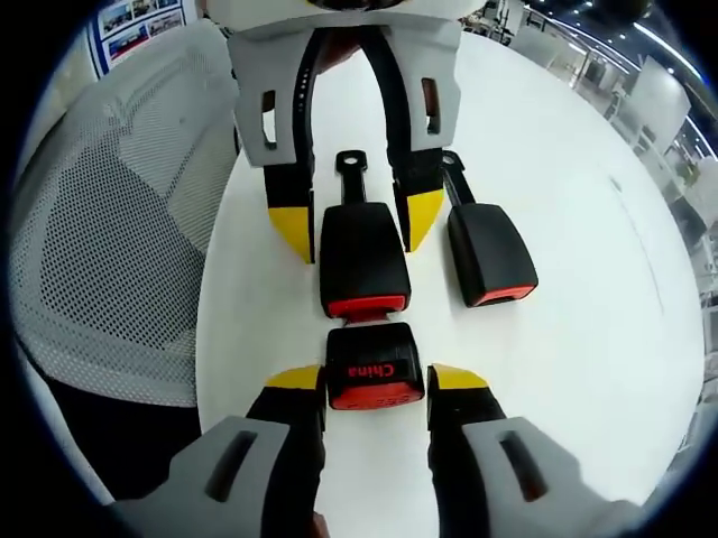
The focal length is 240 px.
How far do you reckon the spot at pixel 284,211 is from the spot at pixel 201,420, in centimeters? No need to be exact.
15 cm
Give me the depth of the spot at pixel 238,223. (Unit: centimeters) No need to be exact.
18 cm
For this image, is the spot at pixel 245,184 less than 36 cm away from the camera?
yes
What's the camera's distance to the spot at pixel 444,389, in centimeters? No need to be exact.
8 cm
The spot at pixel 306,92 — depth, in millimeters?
74 mm
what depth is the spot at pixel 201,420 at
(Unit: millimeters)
110 mm
